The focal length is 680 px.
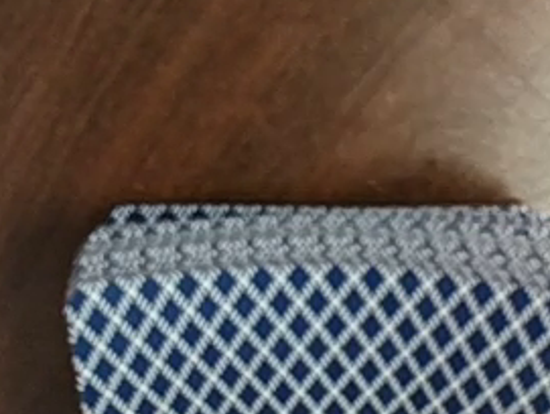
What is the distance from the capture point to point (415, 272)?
6.8 centimetres

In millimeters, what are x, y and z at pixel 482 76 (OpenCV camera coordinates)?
(28, -18, 90)

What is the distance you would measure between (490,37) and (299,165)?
32 mm

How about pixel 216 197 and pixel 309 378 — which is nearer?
pixel 309 378

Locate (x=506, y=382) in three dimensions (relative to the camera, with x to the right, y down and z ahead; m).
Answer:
(0.025, 0.019, 0.070)

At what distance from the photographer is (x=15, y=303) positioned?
9.8cm

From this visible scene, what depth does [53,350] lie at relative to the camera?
0.101 m

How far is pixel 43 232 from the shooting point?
0.313 feet

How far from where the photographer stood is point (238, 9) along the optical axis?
8.7cm

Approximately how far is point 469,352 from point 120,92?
56 mm

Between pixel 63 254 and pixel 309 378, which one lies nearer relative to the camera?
pixel 309 378

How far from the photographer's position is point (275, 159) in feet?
0.304

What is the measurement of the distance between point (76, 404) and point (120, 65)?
0.053 m

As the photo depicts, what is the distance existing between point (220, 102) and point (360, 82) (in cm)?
1.9

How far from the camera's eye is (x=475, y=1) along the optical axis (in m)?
0.087

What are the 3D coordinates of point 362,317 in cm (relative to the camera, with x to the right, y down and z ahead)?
(0.9, 1.1, 7.0)

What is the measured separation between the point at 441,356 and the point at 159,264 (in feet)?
0.103

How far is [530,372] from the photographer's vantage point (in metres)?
0.069

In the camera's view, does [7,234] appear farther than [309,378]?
Yes

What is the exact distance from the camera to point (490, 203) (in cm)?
9.5
